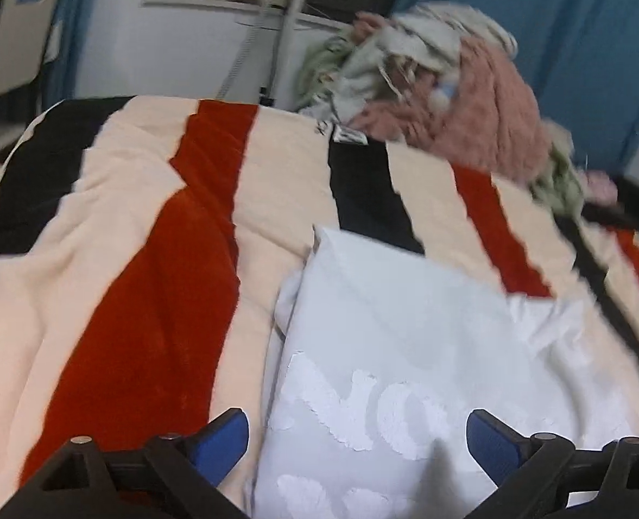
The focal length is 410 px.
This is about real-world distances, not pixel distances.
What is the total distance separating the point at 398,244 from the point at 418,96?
3.078ft

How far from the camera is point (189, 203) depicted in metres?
0.321

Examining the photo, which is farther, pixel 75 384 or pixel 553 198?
pixel 553 198

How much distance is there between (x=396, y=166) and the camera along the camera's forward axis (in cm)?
57.7

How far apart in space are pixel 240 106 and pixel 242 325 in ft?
1.419

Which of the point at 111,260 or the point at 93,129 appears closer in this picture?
the point at 111,260

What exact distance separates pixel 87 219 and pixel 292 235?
17.8 cm

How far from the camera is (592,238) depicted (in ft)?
2.144

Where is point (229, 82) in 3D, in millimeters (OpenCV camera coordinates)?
(-323, -629, 1305)

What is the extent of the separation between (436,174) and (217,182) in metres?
0.345

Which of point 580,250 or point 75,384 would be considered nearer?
point 75,384

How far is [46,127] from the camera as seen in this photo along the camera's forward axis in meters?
0.364

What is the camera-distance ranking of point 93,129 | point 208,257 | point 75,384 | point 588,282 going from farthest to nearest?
point 588,282, point 93,129, point 208,257, point 75,384

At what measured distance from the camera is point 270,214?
1.273 ft

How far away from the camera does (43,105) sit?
1.381m

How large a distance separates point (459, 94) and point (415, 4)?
0.610m

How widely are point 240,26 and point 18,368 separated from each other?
1.647 meters

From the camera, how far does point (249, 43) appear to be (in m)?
1.272

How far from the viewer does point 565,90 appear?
5.058ft

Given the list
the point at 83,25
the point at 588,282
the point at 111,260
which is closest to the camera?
the point at 111,260

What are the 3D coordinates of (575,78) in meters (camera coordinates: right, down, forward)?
(1.167, -0.920, 1.504)

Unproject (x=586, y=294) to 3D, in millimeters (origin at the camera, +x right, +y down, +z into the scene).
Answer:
(387, 39, 496)

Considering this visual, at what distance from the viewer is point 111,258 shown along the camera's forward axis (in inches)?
9.51
